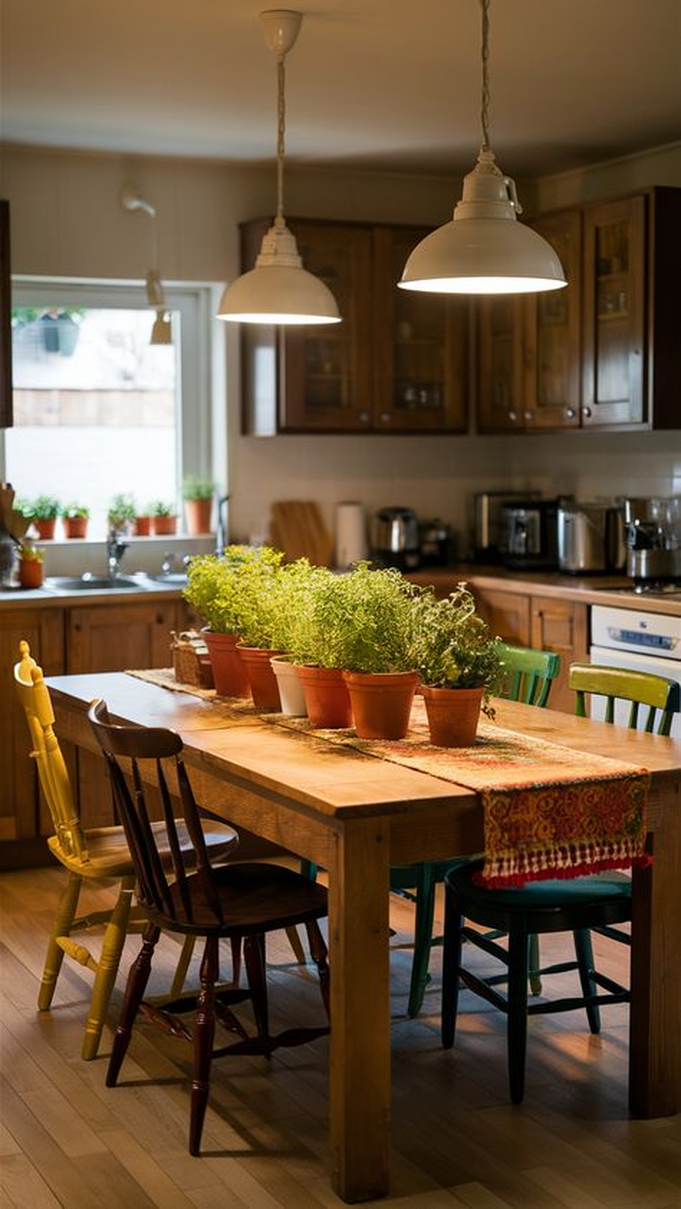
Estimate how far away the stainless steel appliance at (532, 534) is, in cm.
650.8
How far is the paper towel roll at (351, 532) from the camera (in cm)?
662.5
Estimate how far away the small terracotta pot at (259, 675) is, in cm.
384.8
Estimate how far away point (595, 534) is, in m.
6.148
